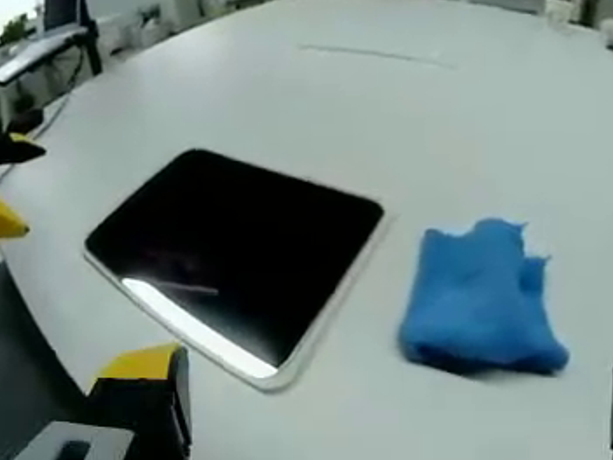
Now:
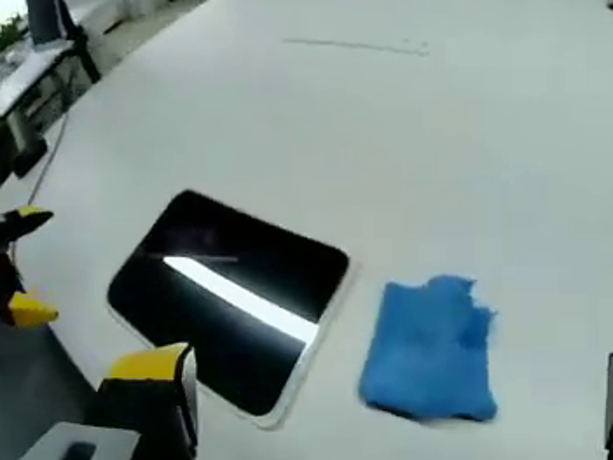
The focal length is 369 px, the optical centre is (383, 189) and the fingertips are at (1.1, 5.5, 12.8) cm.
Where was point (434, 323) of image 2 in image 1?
[486, 266]
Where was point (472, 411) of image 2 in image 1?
[538, 356]
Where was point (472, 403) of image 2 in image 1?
[538, 346]
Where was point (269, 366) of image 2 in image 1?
[286, 315]
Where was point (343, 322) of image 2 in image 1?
[373, 273]
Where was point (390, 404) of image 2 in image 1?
[439, 349]
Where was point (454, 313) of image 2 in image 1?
[508, 255]
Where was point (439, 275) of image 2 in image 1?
[485, 219]
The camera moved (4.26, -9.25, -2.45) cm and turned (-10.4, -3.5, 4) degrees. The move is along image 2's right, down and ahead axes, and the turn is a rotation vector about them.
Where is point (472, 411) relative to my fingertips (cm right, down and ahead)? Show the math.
Same point in image 1: (538, 356)
Lens distortion: too large to triangulate
Estimated depth: about 20.2 cm
Right of the camera: about 5.7 cm
Down from the camera: about 14.3 cm
Offset = (right, down, depth) - fingertips = (5.7, 14.3, 20.2) - (1.1, 5.5, 12.8) = (4.6, 8.8, 7.4) cm
Between the fingers? no
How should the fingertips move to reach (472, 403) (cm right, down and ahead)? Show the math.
Same point in image 1: (538, 346)
Lens distortion: too large to triangulate
Estimated depth: about 20.4 cm
Right of the camera: about 5.7 cm
Down from the camera: about 13.7 cm
Offset = (right, down, depth) - fingertips = (5.7, 13.7, 20.4) - (1.1, 5.5, 12.8) = (4.6, 8.2, 7.6) cm
Between the fingers? no
